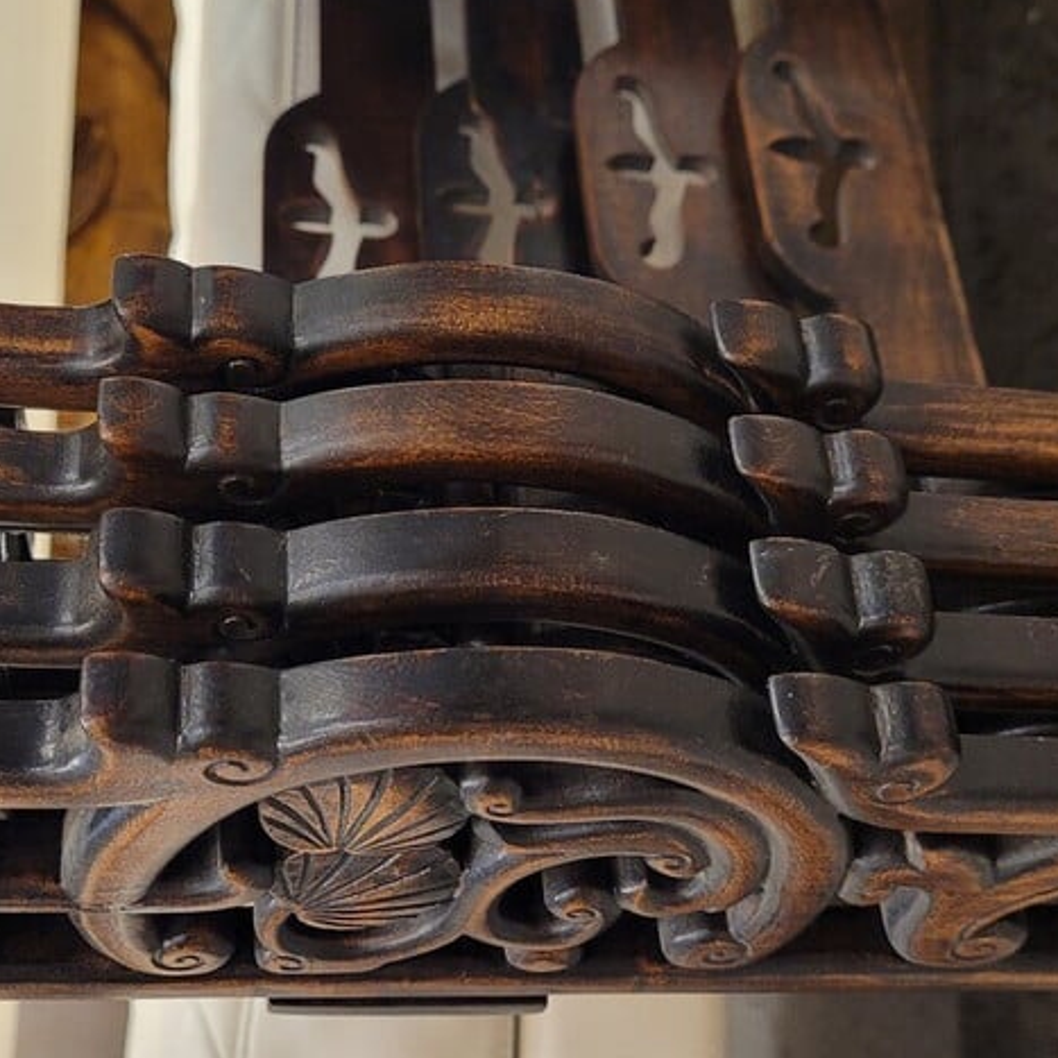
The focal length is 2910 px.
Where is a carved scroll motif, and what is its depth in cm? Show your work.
Position in the image: (458, 818)
Edges: (71, 839), (825, 812)
Size in the image = sqrt((825 - 71)^2 + (839 - 812)^2) = 754 px
Physical size: about 20.0 cm
Depth = focal length * physical size / size in the image = 2910 * 20.0 / 754 = 77.2 cm
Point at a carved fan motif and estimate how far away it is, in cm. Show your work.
Position in the image: (365, 848)
Edges: (279, 866), (463, 825)
Size in the image = sqrt((463 - 279)^2 + (866 - 825)^2) = 189 px
Physical size: about 5.0 cm
Depth = focal length * physical size / size in the image = 2910 * 5.0 / 189 = 77.0 cm
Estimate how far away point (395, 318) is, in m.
0.761
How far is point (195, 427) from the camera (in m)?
0.752
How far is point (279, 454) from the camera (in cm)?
75.1
